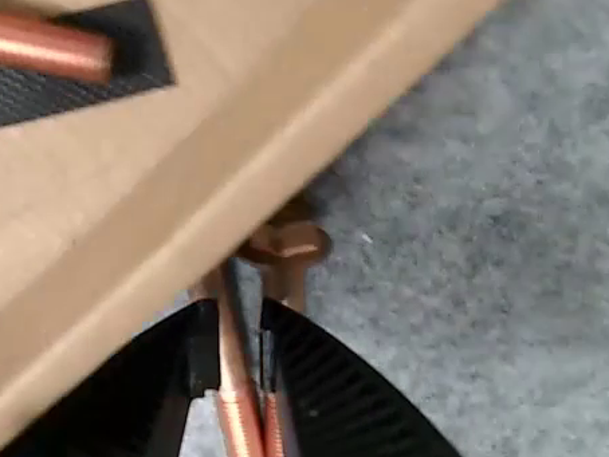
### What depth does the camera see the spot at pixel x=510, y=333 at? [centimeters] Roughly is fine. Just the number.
14

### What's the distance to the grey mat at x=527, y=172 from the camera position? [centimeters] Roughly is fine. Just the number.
13

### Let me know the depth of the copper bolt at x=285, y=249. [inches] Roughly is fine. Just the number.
5

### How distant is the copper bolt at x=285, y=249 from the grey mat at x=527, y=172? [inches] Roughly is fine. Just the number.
2

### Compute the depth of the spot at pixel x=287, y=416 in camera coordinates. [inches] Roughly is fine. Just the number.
4

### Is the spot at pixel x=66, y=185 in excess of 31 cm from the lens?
Nope.

